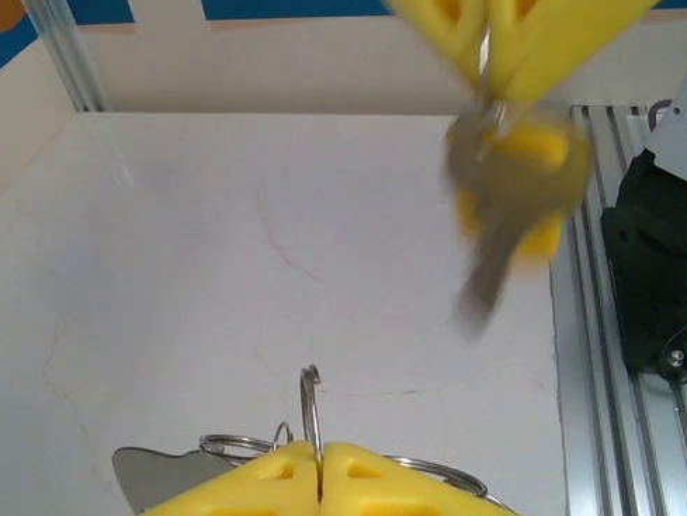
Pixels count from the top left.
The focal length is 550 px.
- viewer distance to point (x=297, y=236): 62 cm
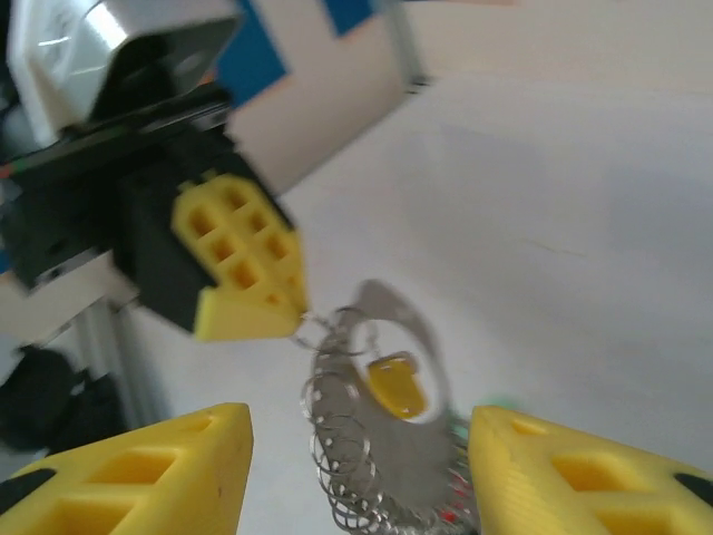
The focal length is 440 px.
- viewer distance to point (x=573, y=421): 33 cm
